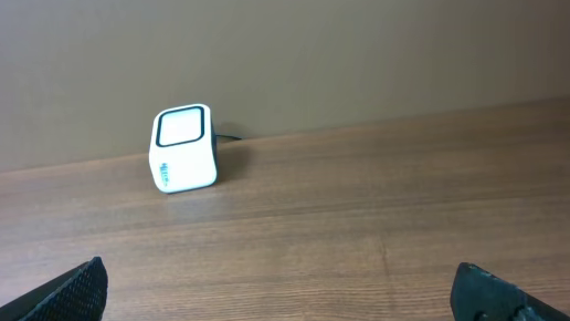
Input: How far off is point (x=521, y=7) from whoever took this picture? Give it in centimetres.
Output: 53.0 cm.
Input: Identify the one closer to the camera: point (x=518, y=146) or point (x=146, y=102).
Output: Point (x=518, y=146).
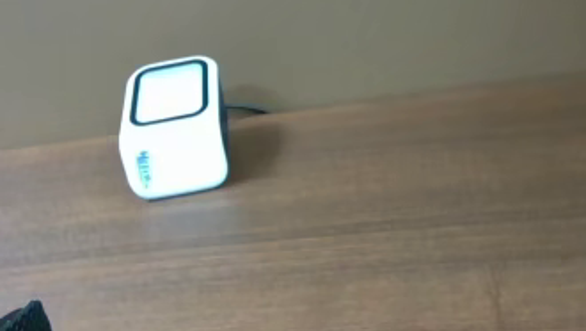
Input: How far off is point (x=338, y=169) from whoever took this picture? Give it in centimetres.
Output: 51.2 cm.
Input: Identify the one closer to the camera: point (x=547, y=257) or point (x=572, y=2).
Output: Point (x=547, y=257).
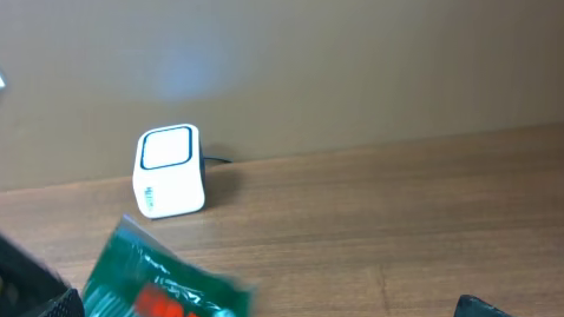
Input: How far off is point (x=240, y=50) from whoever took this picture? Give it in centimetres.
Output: 56.8 cm.
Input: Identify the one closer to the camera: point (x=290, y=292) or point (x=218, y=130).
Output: Point (x=290, y=292).
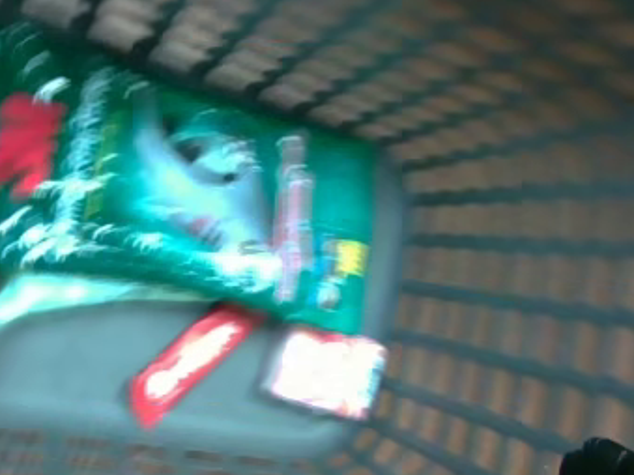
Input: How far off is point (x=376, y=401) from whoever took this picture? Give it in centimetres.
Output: 42.7 cm.
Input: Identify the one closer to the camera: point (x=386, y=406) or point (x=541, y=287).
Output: Point (x=541, y=287).
